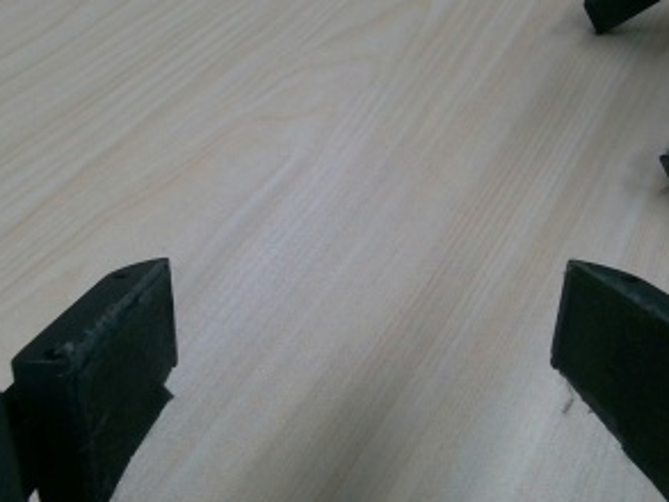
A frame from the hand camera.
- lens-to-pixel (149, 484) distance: 13.5 centimeters
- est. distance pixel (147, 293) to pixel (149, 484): 8.0 centimeters
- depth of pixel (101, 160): 19.0 centimeters
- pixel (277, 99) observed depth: 21.2 centimeters
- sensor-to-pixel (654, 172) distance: 20.4 centimeters
